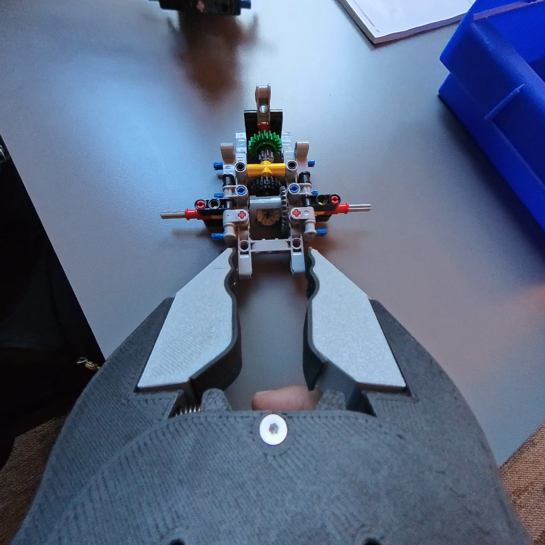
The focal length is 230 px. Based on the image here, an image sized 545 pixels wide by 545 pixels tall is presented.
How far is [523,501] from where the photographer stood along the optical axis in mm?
750

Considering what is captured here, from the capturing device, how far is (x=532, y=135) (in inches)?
5.85

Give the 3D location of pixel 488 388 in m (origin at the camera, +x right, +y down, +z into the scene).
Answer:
(0.137, 0.074, 0.145)

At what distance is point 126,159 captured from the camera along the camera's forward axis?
164mm

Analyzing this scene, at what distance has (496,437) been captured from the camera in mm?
138

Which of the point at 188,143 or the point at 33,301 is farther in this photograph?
the point at 33,301

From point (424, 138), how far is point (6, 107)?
321mm

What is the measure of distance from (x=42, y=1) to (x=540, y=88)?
381 mm

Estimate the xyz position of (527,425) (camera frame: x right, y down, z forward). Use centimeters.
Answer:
(15.7, 9.4, 14.1)

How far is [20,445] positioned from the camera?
683 millimetres

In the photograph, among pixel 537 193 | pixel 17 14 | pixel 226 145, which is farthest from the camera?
pixel 17 14

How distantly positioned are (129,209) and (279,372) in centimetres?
14.6

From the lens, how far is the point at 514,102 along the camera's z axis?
14.9 cm

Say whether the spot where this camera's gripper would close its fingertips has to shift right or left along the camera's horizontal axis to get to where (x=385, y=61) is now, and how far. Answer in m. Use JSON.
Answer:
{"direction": "right", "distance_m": 0.104}

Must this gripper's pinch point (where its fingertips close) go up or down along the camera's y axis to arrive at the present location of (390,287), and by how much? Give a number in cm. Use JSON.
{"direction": "down", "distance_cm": 2.4}

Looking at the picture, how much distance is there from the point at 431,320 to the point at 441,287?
25 millimetres

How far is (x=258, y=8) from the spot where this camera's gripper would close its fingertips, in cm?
23.9

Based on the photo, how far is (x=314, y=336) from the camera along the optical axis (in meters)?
0.08

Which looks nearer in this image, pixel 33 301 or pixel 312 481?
pixel 312 481

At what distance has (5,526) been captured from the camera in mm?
633

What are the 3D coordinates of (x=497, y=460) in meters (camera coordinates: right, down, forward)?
(0.132, 0.111, 0.134)

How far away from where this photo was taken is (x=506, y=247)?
0.17 metres

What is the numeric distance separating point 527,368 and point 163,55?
0.36 m

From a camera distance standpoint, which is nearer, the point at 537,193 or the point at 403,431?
the point at 403,431

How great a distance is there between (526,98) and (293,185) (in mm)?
158

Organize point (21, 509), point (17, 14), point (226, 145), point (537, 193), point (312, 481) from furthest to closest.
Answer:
point (21, 509)
point (17, 14)
point (537, 193)
point (226, 145)
point (312, 481)

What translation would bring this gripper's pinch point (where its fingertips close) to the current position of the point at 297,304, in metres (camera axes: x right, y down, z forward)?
(0.017, 0.035, -0.004)
